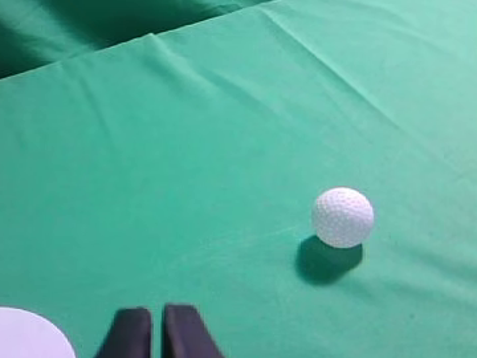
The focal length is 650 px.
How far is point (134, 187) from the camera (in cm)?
53.3
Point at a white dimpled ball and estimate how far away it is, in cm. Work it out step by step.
Location: (342, 214)
Endpoints: (313, 217), (374, 217)
Apparent size = 374 − 313 = 61 px
Real size ≈ 3.8 cm
Depth = focal length × real size ÷ apparent size = 650 × 3.8 ÷ 61 = 40.5 cm
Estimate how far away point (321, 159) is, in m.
0.527
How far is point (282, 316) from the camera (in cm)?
40.9
